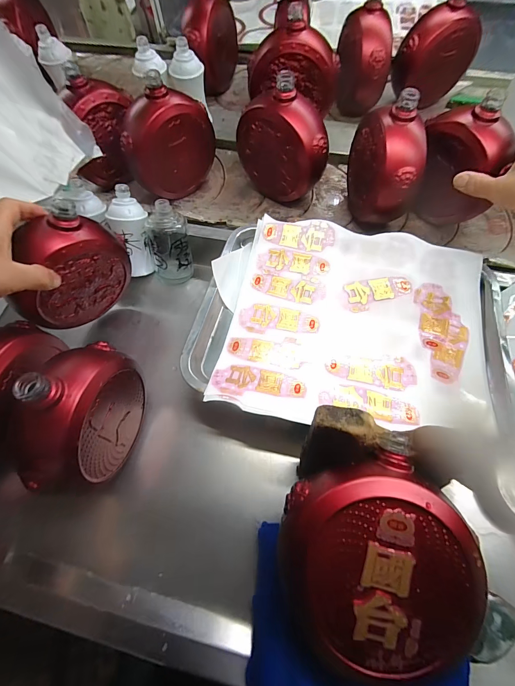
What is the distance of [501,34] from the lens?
80.9 cm

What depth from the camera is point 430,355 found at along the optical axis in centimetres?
35.3

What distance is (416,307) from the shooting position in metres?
0.38

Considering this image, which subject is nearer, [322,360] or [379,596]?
[379,596]

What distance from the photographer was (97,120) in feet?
1.49

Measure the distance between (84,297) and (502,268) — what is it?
55.7 cm

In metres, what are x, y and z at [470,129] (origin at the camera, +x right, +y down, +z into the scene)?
(0.259, -0.260, 0.381)

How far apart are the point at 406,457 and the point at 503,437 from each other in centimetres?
14.6

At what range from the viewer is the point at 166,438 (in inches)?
16.33

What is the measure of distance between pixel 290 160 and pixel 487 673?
1.938 ft

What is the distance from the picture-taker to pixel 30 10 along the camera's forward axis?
61.7cm

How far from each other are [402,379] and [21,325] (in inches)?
15.99

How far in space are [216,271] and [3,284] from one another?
207 millimetres

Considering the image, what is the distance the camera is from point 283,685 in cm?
23.1

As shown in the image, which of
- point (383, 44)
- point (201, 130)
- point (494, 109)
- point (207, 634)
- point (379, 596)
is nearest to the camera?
point (379, 596)

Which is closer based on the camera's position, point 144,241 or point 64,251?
point 64,251

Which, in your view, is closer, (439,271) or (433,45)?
(439,271)

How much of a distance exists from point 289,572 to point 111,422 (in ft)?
0.67

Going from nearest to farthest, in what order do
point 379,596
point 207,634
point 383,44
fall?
1. point 379,596
2. point 207,634
3. point 383,44

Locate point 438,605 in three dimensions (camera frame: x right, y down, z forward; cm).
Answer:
(11.9, 17.3, 20.5)

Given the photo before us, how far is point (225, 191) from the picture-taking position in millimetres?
534

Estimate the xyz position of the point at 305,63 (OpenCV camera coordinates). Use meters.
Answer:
(0.071, -0.412, 0.461)

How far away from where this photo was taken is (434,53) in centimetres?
52.4
